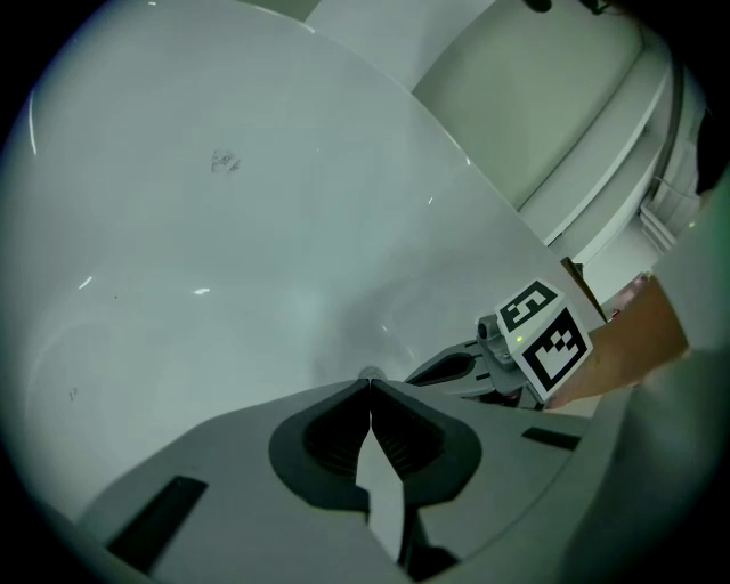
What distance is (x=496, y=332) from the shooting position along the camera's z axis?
5.61 inches

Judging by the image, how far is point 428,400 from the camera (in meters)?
0.073

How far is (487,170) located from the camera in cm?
46.2

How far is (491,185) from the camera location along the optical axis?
512 mm

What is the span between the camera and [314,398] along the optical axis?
0.250 feet

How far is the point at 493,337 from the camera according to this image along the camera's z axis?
0.143 meters
